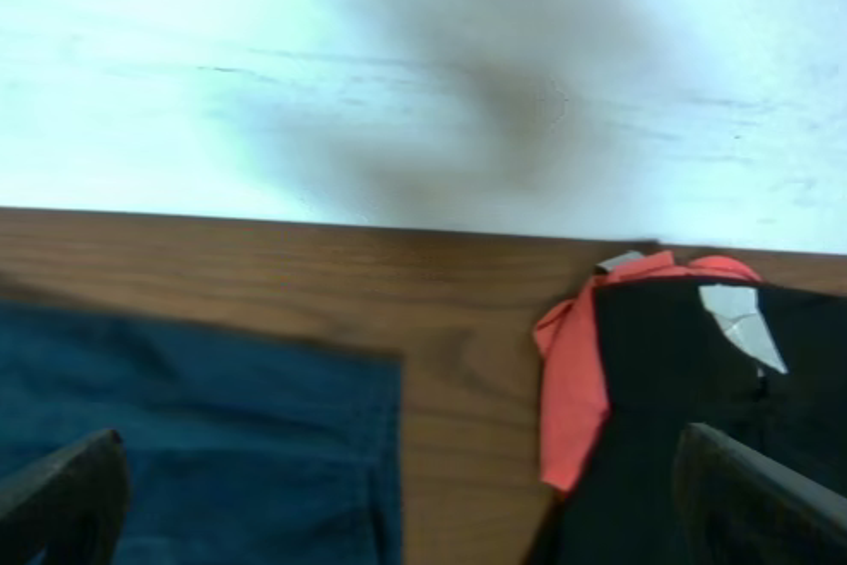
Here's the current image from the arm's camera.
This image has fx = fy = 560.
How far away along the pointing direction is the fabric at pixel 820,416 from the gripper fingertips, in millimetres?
203

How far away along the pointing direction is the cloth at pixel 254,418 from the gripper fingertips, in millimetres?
179

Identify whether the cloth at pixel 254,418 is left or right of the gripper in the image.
left

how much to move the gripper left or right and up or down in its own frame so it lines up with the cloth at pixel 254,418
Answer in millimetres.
left: 81, down: 136

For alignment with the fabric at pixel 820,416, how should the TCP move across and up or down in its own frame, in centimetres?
right: 26.3, down: 15.4

